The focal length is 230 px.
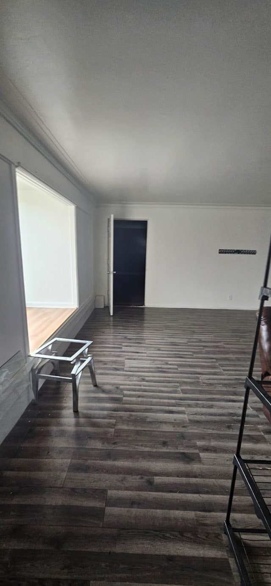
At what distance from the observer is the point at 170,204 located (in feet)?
16.8

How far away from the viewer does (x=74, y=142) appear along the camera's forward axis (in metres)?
2.22

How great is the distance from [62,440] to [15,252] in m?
1.52

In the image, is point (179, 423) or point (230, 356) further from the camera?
point (230, 356)

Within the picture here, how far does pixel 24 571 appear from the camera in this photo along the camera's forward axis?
1.02m

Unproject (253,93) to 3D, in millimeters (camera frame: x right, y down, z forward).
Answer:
(762, -1293, 1465)

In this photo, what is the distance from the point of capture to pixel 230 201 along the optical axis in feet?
15.5

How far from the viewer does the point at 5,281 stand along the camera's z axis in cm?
175

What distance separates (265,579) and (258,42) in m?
2.52

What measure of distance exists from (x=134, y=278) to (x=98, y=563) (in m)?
4.93

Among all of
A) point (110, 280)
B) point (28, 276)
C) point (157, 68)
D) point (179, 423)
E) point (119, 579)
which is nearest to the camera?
point (119, 579)

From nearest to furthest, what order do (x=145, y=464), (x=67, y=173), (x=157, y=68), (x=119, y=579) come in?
(x=119, y=579) < (x=157, y=68) < (x=145, y=464) < (x=67, y=173)

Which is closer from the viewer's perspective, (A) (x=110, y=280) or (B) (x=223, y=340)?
(B) (x=223, y=340)

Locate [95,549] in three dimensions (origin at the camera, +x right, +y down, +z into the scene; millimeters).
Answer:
(-195, 1236, 1093)

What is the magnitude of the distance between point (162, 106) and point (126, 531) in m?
2.60

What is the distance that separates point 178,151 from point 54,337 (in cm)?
252

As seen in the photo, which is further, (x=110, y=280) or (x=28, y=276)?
(x=110, y=280)

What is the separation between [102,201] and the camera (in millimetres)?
5078

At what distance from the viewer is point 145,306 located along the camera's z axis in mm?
5609

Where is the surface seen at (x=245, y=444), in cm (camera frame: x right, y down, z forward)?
(84, 115, 173)

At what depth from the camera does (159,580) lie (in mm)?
1003

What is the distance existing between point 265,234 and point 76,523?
5776mm

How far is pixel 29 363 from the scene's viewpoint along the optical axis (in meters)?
2.14
